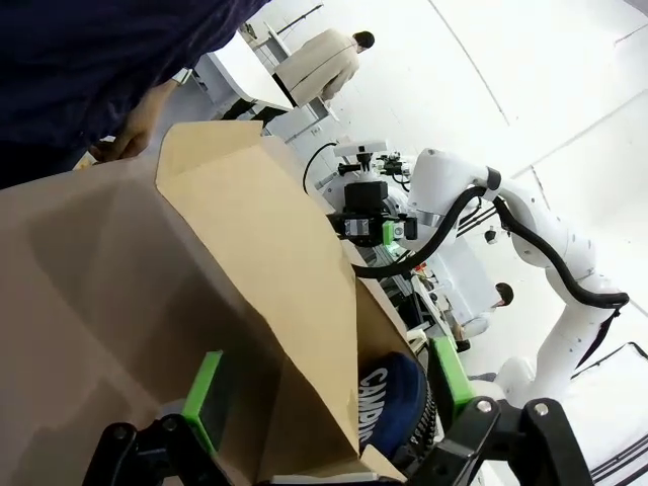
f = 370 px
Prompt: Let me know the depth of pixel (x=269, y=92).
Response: I'd estimate 102.3 centimetres.

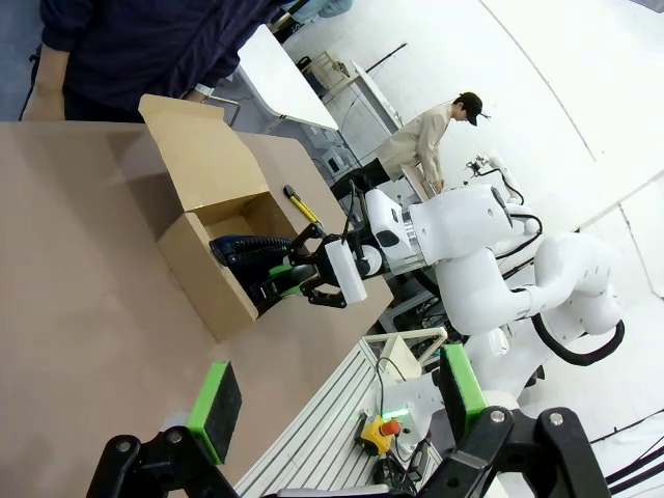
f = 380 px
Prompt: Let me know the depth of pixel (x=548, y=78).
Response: I'd estimate 329.8 centimetres.

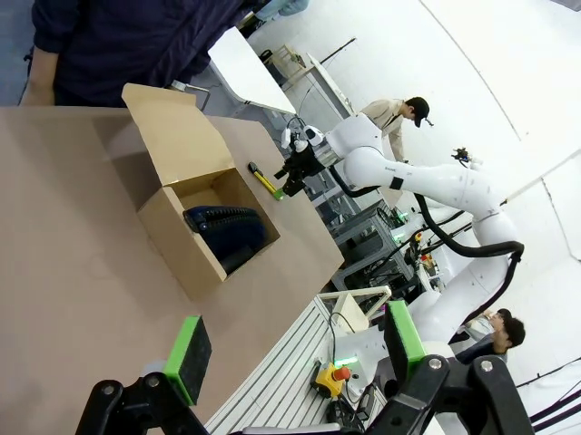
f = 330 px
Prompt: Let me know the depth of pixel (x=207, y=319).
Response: I'd estimate 54.7 centimetres.

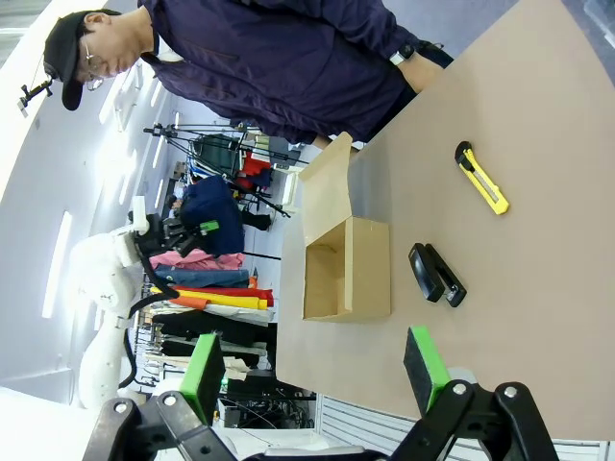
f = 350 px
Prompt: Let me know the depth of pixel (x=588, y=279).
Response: I'd estimate 29.1 centimetres.

